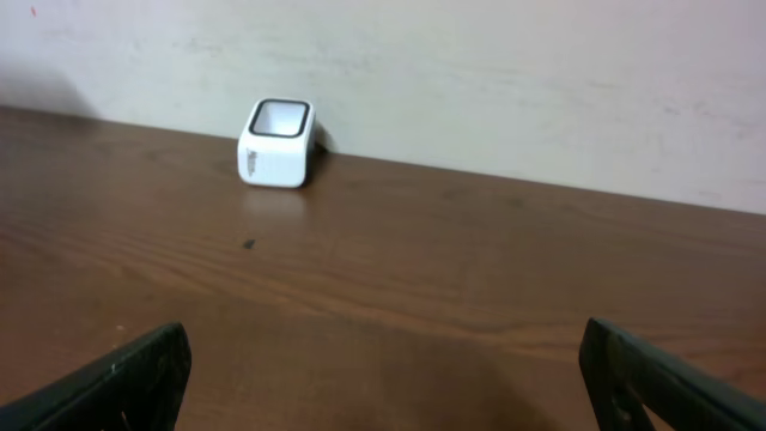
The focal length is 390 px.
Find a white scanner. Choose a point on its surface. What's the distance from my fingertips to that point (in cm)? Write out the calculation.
Where the fingertips would meet: at (378, 356), depth ≈ 9.5 cm
White scanner: at (275, 147), depth ≈ 48.2 cm
Ahead = object depth - fingertip depth = 48.2 - 9.5 = 38.7 cm
Right of the fingertips ≈ -12.8 cm
Down from the fingertips ≈ -11.7 cm
Total distance = sqrt(ahead^2 + right^2 + down^2) = sqrt(38.7^2 + (-12.8)^2 + (-11.7)^2) = 42.4 cm
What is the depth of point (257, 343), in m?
0.29
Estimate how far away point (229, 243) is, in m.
0.40
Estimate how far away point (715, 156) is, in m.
0.52
